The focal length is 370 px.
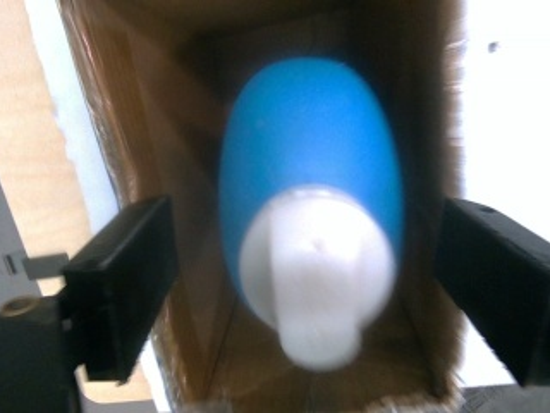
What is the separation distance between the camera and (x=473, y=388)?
0.30 meters

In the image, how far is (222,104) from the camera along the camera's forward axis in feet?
0.82

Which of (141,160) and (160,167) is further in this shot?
(160,167)

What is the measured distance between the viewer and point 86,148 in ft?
0.91

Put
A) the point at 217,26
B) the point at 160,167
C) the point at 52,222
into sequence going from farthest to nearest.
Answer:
the point at 52,222
the point at 217,26
the point at 160,167

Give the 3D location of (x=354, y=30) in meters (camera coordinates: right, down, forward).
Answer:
(0.050, -0.110, 0.232)

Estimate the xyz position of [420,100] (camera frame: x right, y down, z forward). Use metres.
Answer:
(0.046, -0.033, 0.118)

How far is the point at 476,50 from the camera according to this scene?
9.37 inches

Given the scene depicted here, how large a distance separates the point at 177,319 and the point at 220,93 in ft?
0.56

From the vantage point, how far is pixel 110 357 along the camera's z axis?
69 millimetres

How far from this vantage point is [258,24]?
0.774 feet

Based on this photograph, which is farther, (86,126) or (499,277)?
(86,126)

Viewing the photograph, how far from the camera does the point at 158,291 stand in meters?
0.09

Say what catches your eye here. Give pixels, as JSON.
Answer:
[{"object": "blue bottle", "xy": [308, 172]}, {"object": "white cap", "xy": [317, 276]}]

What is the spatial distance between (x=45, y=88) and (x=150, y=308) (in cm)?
27.2

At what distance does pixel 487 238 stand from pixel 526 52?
0.721 ft

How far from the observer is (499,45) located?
236 millimetres

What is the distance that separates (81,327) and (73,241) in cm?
28.7
